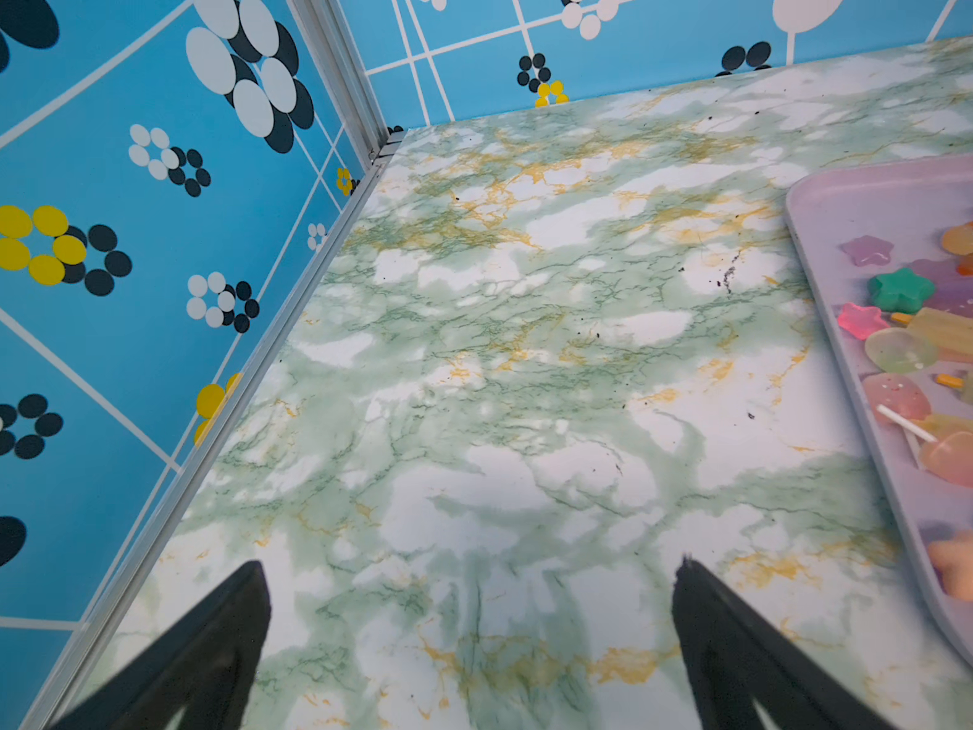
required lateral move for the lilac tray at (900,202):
right
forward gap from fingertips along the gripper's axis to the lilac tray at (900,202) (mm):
206
